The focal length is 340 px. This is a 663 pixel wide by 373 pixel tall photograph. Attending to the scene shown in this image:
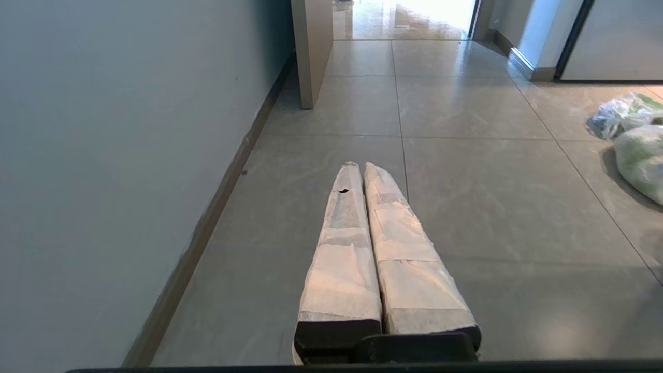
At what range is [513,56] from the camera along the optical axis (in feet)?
6.372

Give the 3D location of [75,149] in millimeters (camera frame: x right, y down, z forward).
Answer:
(-409, -65, 536)

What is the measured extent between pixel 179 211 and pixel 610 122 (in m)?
1.576

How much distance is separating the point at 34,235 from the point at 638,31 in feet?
7.375

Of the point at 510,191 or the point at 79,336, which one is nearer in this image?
the point at 79,336

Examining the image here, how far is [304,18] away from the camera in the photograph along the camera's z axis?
1324mm

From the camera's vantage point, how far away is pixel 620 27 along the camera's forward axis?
5.019ft

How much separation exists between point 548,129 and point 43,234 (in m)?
1.634

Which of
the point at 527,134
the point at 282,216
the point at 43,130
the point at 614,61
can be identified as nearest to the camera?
the point at 43,130

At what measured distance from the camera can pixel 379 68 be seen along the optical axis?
6.365 feet

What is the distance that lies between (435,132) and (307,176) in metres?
0.583

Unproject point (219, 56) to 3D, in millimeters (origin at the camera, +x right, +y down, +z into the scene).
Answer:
(-350, -418, 1049)

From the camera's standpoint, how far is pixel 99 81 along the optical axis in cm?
57.8

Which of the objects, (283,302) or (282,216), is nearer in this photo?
(283,302)

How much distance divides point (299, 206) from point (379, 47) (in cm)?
153.3

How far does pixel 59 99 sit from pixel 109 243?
0.260 meters

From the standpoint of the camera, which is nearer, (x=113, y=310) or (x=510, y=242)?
(x=113, y=310)

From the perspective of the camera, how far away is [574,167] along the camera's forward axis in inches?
47.34

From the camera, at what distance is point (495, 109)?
1540 mm

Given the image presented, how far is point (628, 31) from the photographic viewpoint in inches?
60.51

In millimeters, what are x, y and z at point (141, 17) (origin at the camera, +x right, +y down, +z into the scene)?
(-383, -349, 676)

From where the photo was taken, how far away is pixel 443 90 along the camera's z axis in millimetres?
1695

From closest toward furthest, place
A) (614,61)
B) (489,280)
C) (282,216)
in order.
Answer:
(489,280) → (282,216) → (614,61)
